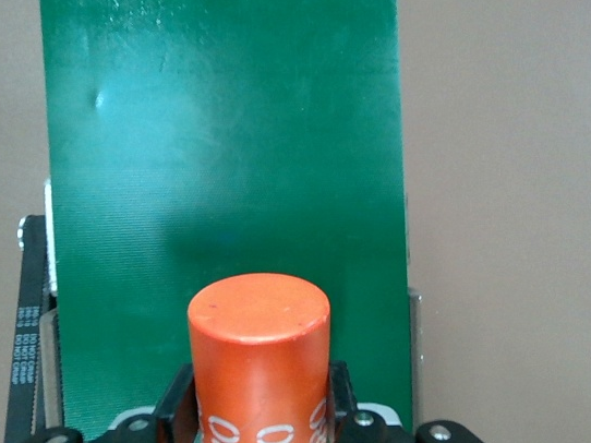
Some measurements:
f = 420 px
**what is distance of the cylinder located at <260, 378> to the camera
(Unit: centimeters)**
12.0 centimeters.

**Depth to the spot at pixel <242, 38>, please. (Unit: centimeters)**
18.0 centimeters.

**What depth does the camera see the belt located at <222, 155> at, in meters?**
0.178 meters.

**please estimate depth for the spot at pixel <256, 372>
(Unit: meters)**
0.120 meters.

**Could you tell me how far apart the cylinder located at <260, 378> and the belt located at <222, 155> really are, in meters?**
0.095 meters.

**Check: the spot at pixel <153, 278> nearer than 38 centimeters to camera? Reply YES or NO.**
YES.

